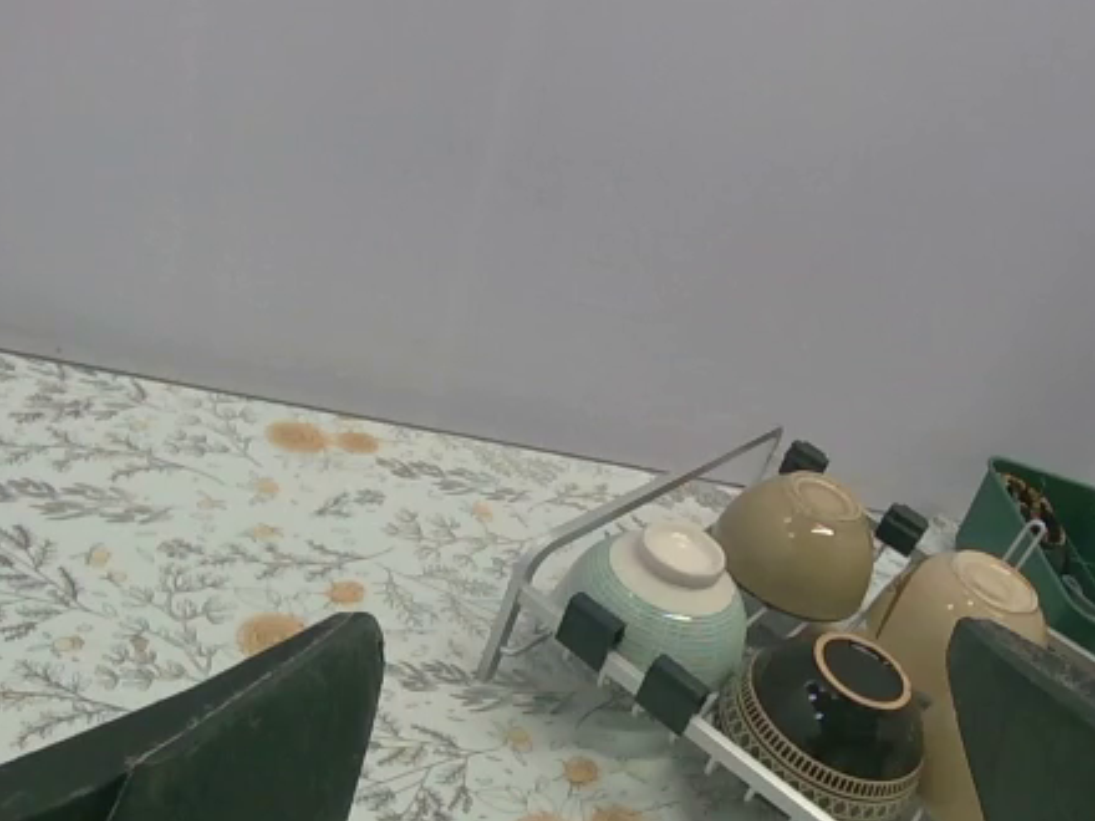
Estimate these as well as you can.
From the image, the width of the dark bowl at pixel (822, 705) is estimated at 0.10 meters.
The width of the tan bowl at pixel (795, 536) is 0.10 meters.
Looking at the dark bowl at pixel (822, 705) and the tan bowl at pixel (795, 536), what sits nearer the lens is the dark bowl.
